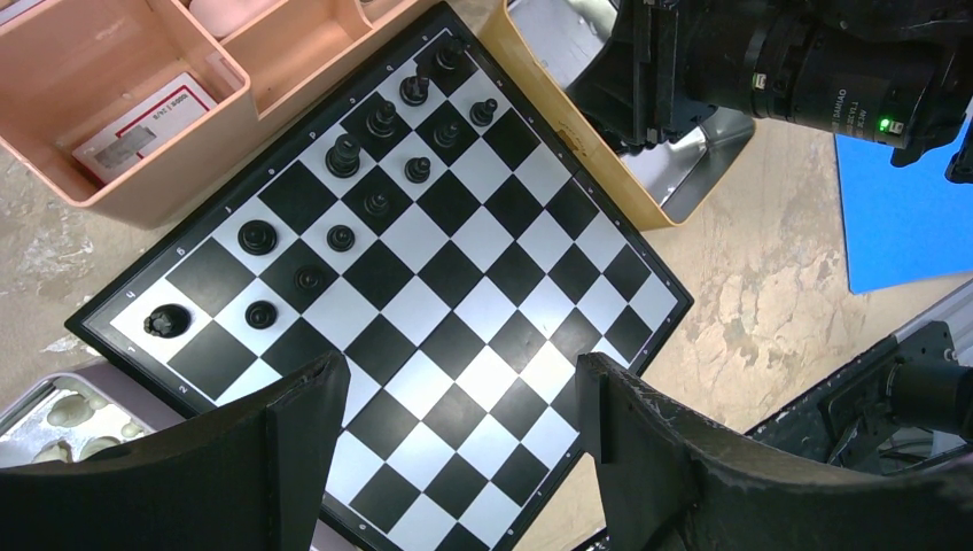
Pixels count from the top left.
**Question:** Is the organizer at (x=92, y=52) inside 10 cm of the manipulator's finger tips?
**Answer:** No

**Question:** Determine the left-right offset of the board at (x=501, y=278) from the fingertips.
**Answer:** Should be 0.013 m to the right.

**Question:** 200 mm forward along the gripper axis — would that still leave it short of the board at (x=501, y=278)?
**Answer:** No

